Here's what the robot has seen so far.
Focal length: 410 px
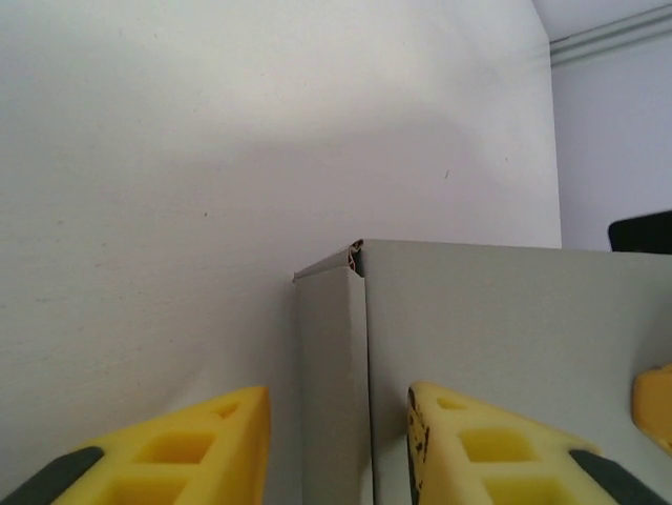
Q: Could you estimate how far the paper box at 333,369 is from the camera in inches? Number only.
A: 4.1
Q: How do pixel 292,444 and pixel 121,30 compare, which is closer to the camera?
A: pixel 121,30
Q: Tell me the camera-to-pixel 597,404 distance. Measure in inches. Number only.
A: 5.3
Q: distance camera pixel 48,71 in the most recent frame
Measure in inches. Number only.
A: 3.1
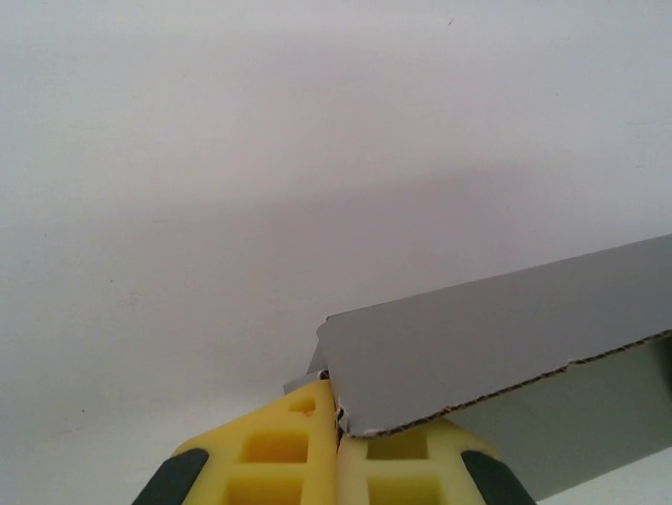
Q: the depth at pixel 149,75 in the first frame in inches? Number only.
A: 3.7
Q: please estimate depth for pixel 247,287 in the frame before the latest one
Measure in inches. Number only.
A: 4.6
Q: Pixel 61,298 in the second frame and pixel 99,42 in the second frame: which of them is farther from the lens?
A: pixel 99,42 in the second frame
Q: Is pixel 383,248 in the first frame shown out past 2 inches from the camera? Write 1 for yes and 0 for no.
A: 1
